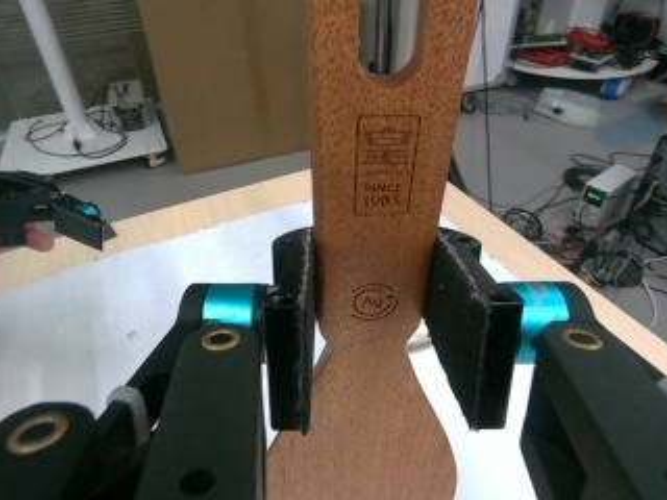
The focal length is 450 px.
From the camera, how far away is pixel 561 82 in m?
2.554

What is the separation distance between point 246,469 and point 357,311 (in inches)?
2.21

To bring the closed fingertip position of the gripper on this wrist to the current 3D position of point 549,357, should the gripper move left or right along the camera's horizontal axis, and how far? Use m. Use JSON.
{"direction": "right", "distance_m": 0.024}

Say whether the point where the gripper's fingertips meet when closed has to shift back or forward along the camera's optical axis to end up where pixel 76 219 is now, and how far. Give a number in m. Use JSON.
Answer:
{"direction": "forward", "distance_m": 0.199}

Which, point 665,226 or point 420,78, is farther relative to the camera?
point 665,226

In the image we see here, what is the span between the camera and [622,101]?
7.919 ft

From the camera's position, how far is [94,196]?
1779 mm

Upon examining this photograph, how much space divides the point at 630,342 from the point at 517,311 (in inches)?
15.98

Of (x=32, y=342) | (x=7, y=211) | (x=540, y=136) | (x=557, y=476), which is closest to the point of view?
(x=557, y=476)

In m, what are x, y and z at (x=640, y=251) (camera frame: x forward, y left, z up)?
(1.467, -0.988, -0.003)

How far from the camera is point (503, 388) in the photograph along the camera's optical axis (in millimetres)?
76

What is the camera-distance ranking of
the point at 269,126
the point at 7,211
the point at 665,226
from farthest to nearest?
1. the point at 269,126
2. the point at 665,226
3. the point at 7,211

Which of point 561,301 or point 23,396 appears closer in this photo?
point 561,301

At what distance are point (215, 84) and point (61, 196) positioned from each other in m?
1.557

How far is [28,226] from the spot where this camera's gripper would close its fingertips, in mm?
312

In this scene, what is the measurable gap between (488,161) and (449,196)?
1461 millimetres

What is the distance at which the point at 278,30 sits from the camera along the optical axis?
170.9cm

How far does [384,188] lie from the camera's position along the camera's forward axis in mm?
87

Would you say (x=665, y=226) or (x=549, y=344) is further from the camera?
(x=665, y=226)

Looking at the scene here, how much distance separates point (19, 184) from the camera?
311mm

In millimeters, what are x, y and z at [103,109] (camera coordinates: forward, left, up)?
(2204, 1139, 696)

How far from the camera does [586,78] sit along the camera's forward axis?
2.346m

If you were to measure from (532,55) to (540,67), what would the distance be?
0.109m

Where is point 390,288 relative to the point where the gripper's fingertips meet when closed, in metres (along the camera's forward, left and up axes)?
(-0.016, -0.005, -0.002)

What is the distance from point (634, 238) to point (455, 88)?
171.7cm

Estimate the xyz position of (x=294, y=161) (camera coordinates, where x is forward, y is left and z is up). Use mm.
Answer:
(1972, 169, 386)

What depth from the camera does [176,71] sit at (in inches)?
65.35
